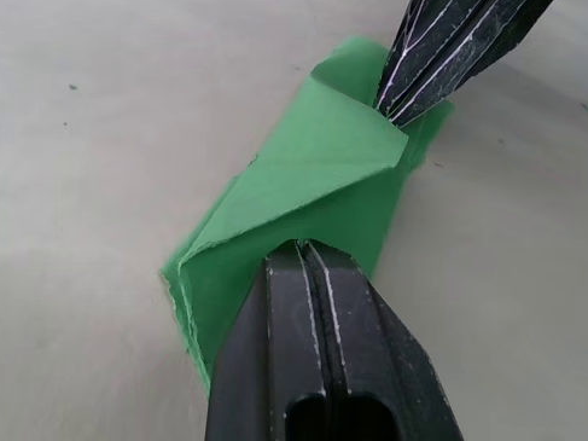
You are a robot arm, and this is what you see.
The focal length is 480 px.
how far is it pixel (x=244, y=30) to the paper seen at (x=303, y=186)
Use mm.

79

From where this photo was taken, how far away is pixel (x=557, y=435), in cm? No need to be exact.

10

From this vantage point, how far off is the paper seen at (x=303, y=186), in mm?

112

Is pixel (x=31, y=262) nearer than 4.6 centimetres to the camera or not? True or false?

false

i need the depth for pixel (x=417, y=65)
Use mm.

128

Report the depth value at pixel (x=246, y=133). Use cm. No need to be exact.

13

